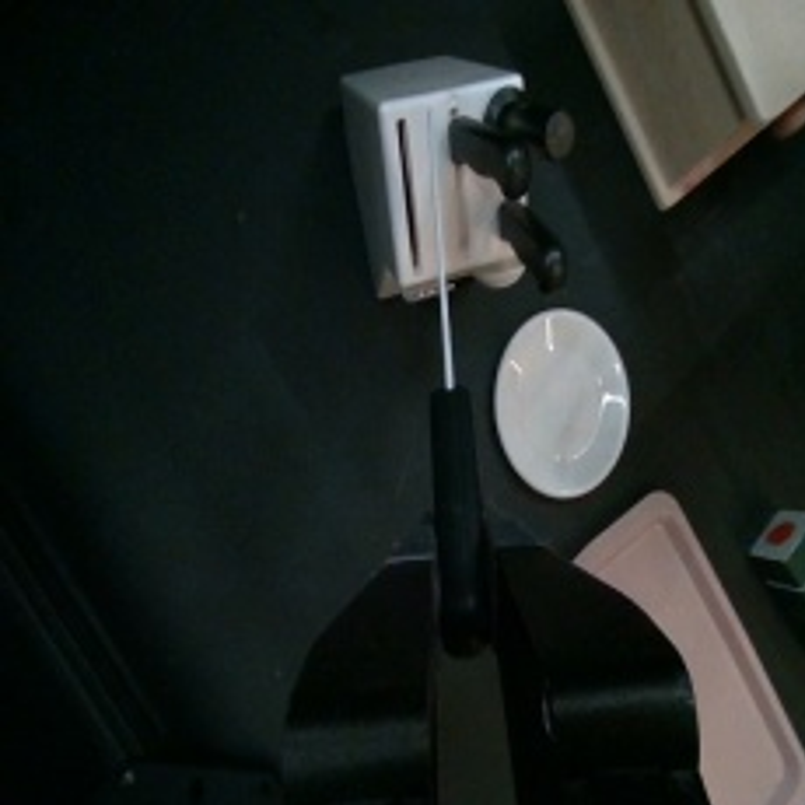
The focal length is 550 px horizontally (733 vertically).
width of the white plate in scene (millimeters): 93
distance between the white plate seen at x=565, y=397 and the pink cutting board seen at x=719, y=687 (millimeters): 192
